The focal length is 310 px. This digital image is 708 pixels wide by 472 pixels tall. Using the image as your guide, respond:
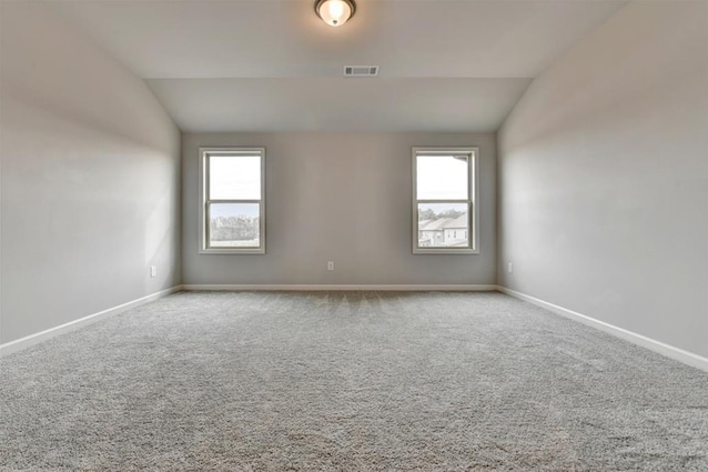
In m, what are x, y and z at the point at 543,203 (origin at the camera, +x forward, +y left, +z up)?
(3.30, -2.04, 0.34)

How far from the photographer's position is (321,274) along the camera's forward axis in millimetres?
4321

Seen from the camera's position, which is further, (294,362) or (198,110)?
(198,110)

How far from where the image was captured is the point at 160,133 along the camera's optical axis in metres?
3.78

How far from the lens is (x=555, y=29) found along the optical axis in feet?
8.76

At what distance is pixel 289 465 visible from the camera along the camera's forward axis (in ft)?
3.39

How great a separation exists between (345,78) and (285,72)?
67cm

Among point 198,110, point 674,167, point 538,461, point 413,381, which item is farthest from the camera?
point 198,110

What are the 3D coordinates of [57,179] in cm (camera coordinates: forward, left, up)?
(241, 233, 44)

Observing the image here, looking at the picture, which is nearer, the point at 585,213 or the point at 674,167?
the point at 674,167

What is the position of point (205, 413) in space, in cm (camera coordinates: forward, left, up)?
(134, 64, -77)

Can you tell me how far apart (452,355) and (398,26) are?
8.96 ft

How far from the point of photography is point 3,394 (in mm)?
1504

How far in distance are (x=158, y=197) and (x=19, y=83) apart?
170 cm

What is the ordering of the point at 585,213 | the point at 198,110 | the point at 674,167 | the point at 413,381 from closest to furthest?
the point at 413,381 → the point at 674,167 → the point at 585,213 → the point at 198,110

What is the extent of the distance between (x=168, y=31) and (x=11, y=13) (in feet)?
3.22

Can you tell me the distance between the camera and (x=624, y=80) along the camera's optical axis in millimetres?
2326

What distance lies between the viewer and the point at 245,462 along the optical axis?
3.42 ft

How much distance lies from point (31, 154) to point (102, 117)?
0.84 meters

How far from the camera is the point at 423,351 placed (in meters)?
2.07

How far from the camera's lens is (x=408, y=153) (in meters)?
4.33

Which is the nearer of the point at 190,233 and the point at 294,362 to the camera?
the point at 294,362

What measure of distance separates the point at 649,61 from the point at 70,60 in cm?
442
